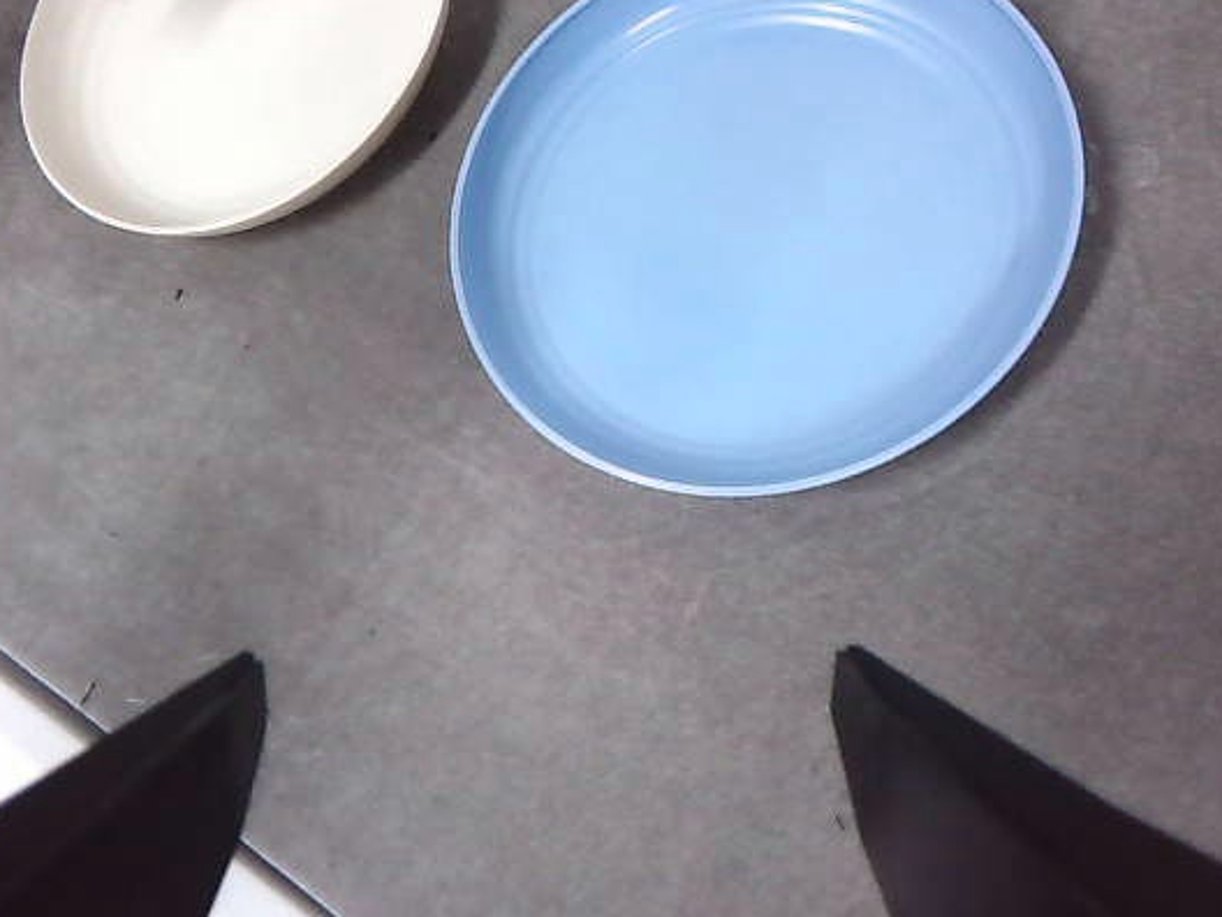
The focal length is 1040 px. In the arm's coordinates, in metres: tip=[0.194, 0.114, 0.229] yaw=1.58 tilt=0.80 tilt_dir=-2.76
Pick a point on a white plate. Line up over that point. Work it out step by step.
White plate: pixel (241, 56)
Going straight down, the gripper lands at: (788, 777)
Gap right in the picture ≈ -0.201 m
Gap up in the picture ≈ 0.286 m
Picture right, in the arm's axes = (cos(yaw), sin(yaw)) = (cos(1.58), sin(1.58)) = (-0.009, 1.000)
Picture up, in the arm's axes = (-sin(yaw), cos(yaw)) = (-1.000, -0.009)
Move = gap right × picture right + gap up × picture up = -0.201 × (-0.009, 1.000) + 0.286 × (-1.000, -0.009) = (-0.284, -0.204) m
New position = tip + move = (0.194, 0.114) + (-0.284, -0.204) = (-0.090, -0.090) m
Length of the move = √((-0.284)² + (-0.204)²) = 0.350 m
Lined up to begin with (within 0.02 m)? 0.350 ≥ 0.02, so no
